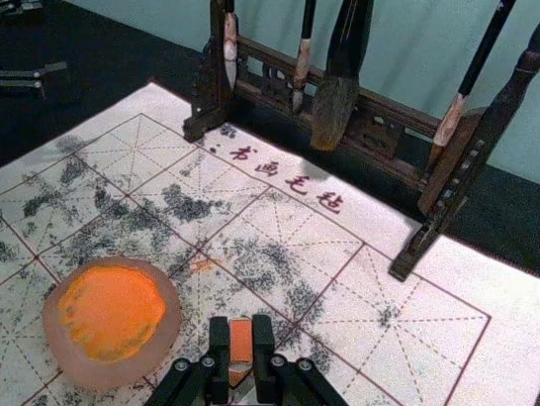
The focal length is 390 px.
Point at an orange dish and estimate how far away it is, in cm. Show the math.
Pixel: (112, 317)
Opposite edges: (53, 353), (174, 288)
Apparent span = √((174 − 53)² + (353 − 288)²) = 137 px
Actual span ≈ 9.2 cm
Depth = focal length × actual span / apparent span = 390 × 9.2 / 137 = 26.2 cm
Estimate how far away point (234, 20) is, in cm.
34.4
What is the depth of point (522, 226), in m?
0.329
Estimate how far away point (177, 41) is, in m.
0.592
